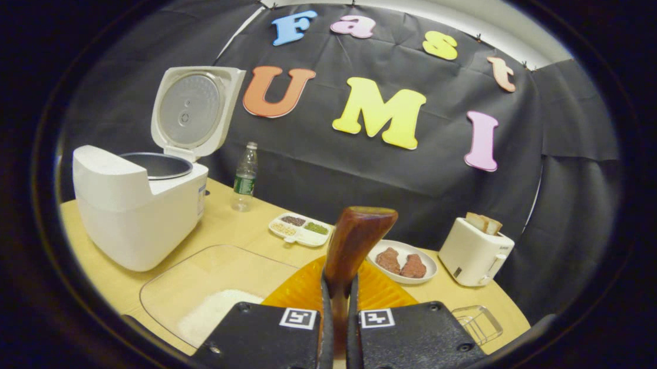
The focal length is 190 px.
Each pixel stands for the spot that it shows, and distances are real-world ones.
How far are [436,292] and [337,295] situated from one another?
0.381 metres

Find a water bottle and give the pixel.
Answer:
(244, 178)

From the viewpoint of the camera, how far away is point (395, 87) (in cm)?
70.7

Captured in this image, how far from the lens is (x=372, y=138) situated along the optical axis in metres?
0.736

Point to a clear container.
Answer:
(163, 286)

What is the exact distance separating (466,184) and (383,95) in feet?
1.864

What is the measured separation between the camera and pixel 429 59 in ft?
2.105

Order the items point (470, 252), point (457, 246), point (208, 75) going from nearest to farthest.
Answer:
point (208, 75), point (470, 252), point (457, 246)

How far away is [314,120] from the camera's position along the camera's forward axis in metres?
0.759

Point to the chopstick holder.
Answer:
[475,323]

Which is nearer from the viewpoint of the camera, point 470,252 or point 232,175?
point 470,252

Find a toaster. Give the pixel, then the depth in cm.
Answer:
(475, 251), 33.2 cm

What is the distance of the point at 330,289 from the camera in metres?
0.099

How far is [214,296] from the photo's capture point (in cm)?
17.9

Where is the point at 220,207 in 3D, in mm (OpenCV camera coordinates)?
(-330, 79, 505)

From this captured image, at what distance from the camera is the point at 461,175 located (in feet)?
2.131

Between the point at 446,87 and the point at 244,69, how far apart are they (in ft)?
3.211

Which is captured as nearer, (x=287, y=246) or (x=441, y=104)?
(x=287, y=246)

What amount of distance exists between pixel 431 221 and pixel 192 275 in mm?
810

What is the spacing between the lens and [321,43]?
0.673 metres

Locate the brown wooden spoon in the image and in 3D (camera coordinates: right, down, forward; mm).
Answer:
(356, 241), at (14, 34, 94)

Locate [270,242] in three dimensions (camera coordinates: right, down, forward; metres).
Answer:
(-0.137, 0.154, 0.409)

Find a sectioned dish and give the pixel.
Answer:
(301,229)
